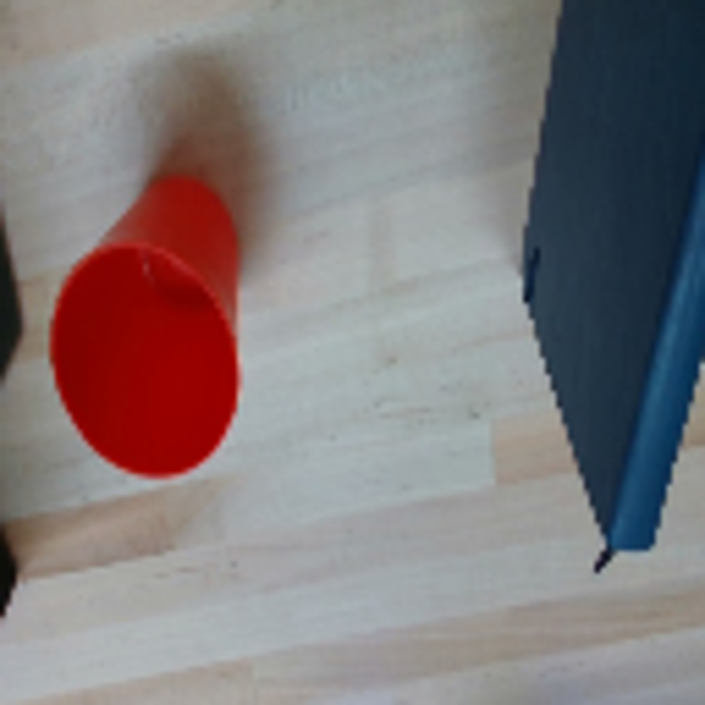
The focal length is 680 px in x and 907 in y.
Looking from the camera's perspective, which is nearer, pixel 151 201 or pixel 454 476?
pixel 151 201

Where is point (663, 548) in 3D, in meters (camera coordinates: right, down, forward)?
(0.179, 0.085, 0.395)

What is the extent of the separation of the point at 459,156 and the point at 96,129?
6.23 inches

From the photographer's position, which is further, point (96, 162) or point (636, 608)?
point (636, 608)

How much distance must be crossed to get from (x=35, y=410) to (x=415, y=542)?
0.207 m

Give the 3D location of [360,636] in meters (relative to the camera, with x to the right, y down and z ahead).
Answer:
(0.004, 0.128, 0.407)

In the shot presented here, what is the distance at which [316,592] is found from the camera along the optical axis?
39.6 cm

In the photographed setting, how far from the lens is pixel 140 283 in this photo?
0.998 feet

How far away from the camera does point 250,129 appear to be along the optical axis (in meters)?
0.296

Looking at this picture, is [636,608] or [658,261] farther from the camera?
[636,608]

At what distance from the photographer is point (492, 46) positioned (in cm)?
29.1

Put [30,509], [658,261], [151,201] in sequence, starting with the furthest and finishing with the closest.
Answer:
[30,509] → [151,201] → [658,261]

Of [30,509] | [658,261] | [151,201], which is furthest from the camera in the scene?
[30,509]

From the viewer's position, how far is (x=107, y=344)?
266mm

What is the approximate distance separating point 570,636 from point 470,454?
12.4 centimetres

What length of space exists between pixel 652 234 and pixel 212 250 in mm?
151

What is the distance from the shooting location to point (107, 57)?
0.928ft

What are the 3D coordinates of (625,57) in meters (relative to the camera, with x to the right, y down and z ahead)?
(0.083, -0.067, 0.210)

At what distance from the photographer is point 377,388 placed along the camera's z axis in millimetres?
348

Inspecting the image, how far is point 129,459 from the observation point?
0.244 m

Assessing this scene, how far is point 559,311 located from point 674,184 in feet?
0.319

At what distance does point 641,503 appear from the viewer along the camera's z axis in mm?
201

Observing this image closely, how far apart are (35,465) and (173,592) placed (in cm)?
9.1
